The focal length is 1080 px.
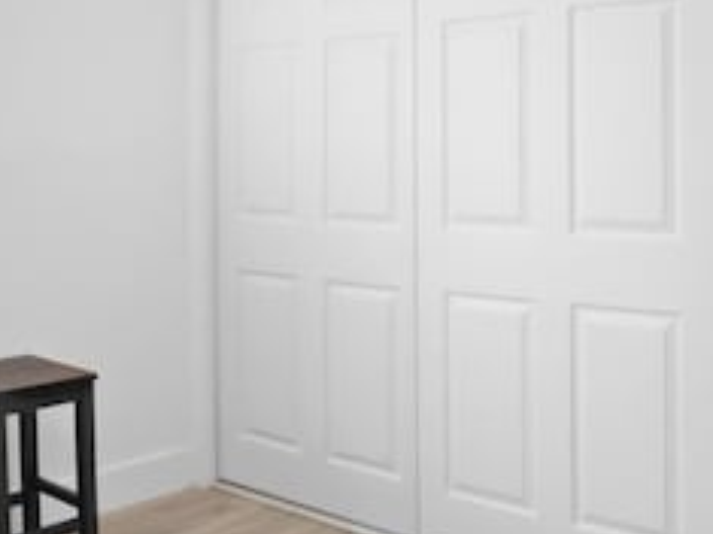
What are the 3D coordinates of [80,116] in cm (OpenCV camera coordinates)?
(-100, -54, 378)

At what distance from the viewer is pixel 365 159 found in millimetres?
3750

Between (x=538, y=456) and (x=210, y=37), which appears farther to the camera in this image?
(x=210, y=37)

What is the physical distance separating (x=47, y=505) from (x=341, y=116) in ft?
5.67

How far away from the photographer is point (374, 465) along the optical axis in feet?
12.6

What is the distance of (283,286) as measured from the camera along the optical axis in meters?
4.06

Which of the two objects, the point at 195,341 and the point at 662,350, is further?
the point at 195,341

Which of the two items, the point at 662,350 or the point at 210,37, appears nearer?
the point at 662,350

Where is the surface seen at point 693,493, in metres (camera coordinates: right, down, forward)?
(0.90, 0.60, 3.14)

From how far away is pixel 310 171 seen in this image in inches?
154

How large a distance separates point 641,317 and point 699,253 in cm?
25

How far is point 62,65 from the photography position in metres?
3.70

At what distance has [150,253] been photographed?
13.4ft

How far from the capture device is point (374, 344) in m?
3.81

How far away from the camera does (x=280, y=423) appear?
412 cm

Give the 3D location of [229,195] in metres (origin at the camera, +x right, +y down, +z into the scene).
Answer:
(-0.50, -0.28, 4.19)

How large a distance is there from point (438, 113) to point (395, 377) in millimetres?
914

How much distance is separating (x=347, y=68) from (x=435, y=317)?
91cm

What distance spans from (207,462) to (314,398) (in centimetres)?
61

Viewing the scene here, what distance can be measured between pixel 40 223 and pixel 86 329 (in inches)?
17.5

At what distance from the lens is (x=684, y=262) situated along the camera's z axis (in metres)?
3.07
